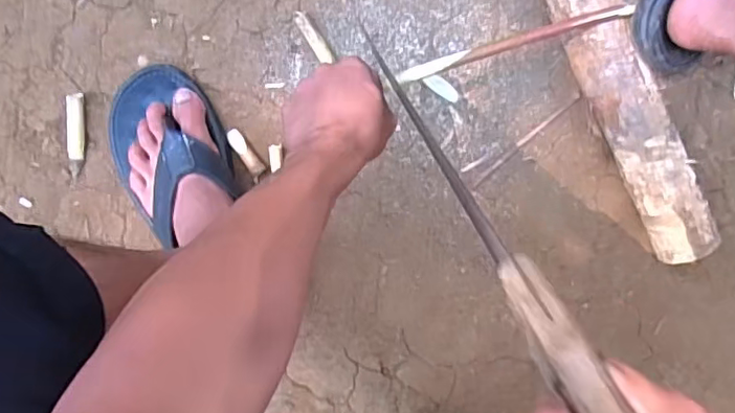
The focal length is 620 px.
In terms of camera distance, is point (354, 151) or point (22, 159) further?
point (22, 159)

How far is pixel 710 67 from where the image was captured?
2.035 ft

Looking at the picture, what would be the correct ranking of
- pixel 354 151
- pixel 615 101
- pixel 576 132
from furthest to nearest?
pixel 576 132, pixel 615 101, pixel 354 151

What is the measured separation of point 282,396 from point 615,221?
1.287 ft

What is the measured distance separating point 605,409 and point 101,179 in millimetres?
540

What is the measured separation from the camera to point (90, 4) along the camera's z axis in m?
0.614

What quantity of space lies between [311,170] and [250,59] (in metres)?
0.275

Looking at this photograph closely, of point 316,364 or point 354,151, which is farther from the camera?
point 316,364

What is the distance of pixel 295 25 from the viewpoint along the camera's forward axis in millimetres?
610

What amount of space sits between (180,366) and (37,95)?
48.9cm

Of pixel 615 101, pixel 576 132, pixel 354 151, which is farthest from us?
pixel 576 132

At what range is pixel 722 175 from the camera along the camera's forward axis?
637mm

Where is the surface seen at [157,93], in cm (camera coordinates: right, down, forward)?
(-20.9, -11.3, 60.3)

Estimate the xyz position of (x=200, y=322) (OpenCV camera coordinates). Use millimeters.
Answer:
(-75, 52, 279)

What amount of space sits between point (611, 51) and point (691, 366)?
34.2 cm

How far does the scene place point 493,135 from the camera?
627 mm

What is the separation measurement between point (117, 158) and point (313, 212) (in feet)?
1.100

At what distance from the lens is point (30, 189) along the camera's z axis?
0.645m

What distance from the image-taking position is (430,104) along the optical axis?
0.621 metres

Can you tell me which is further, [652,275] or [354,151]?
[652,275]

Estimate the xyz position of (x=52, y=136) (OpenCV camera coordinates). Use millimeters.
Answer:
(-329, -74, 635)

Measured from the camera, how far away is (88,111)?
0.624 m

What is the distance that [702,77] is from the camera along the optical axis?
62.2cm
